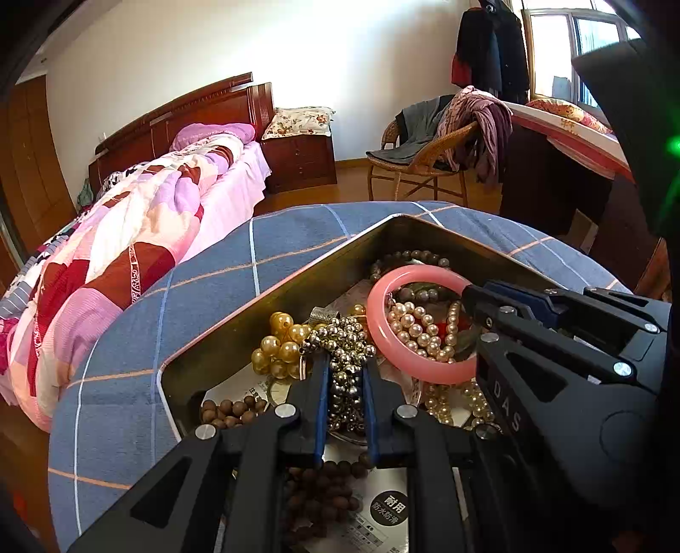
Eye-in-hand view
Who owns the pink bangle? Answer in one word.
Unknown
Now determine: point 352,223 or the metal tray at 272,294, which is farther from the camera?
Point 352,223.
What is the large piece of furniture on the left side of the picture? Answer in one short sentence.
It is a bed with a wooden headboard.
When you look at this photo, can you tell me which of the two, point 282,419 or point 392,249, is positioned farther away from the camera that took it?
Point 392,249.
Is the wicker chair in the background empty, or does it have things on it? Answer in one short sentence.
The wicker chair has clothes or fabric draped over it.
